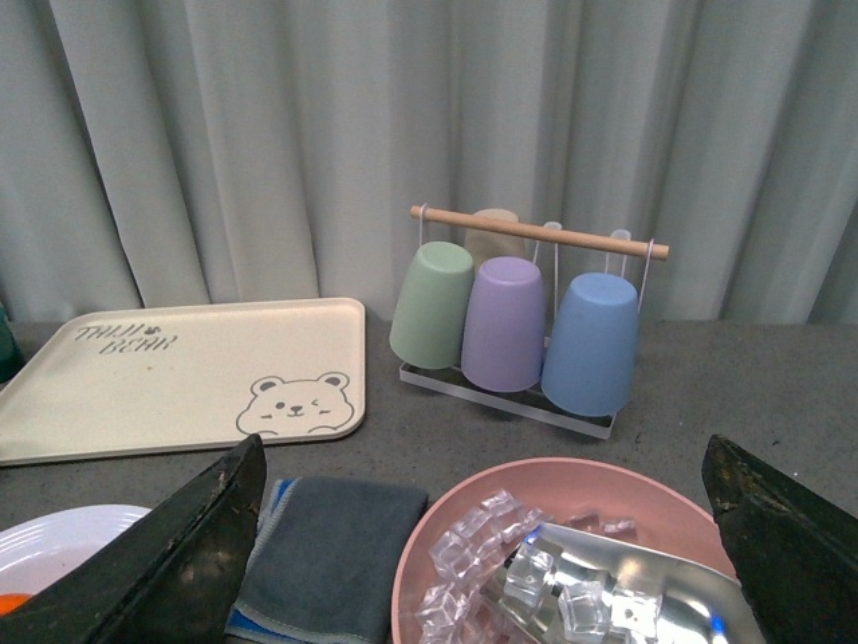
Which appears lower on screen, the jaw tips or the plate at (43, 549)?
the plate at (43, 549)
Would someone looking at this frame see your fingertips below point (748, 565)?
no
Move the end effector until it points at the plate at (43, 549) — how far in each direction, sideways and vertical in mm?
293 mm to the left; 267 mm down
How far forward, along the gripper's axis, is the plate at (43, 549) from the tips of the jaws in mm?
179 mm
